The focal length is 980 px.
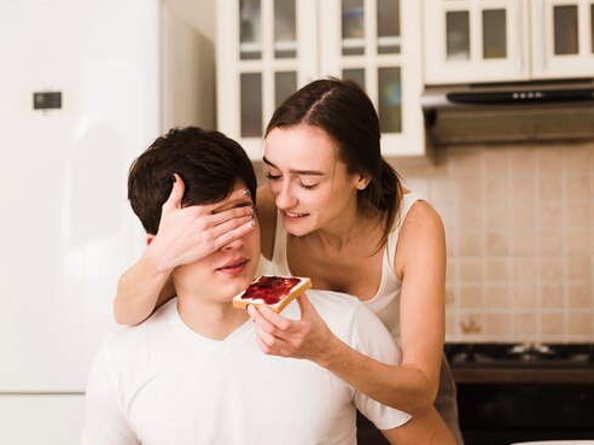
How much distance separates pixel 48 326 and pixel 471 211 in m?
1.47

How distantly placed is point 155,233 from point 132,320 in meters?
0.15

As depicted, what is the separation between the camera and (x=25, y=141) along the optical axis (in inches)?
114

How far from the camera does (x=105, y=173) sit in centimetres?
283

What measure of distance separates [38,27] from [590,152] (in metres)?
1.85

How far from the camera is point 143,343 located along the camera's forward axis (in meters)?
1.67

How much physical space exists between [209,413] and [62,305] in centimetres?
138

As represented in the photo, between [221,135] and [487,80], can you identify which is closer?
[221,135]

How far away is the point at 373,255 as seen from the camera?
193 centimetres

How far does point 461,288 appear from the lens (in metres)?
3.39

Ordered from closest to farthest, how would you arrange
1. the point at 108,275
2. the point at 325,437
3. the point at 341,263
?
the point at 325,437, the point at 341,263, the point at 108,275

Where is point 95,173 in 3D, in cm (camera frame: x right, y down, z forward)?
(-58, -14, 283)

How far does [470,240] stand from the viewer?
11.1 ft

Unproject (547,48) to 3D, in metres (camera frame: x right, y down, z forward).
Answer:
(0.77, -0.54, 3.01)

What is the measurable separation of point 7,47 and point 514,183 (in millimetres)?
1717

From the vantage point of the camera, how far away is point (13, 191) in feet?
9.46

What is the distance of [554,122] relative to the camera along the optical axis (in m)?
3.18

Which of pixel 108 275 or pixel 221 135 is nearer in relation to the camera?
pixel 221 135

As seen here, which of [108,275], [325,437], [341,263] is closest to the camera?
[325,437]

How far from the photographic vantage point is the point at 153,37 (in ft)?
9.47

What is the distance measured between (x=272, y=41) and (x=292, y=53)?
8 centimetres

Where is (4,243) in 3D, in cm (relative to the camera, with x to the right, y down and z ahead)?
(-85, 6, 288)

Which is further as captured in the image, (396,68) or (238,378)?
(396,68)
